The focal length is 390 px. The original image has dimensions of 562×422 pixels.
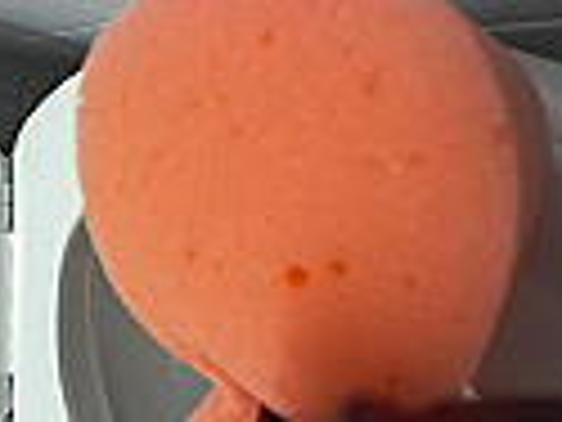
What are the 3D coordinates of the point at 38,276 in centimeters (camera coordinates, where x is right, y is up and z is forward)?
(-20.0, -5.4, 30.3)

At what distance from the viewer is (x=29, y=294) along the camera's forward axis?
12.14 inches

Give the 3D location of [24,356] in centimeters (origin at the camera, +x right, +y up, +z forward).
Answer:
(-22.0, -12.6, 31.3)

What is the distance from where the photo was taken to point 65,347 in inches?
12.09

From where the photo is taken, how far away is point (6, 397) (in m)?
0.324

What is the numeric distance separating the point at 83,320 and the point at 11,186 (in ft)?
0.442

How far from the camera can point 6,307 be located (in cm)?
31.6

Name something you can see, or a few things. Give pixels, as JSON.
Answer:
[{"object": "sponge", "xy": [307, 204]}]

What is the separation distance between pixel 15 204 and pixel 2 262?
53mm

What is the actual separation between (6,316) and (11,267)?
44 millimetres

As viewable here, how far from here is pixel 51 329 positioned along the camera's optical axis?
0.302m

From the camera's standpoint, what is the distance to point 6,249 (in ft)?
1.034

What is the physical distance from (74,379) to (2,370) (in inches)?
2.89

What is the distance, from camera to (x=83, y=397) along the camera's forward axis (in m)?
0.313

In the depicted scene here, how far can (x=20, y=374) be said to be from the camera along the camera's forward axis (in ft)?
1.039
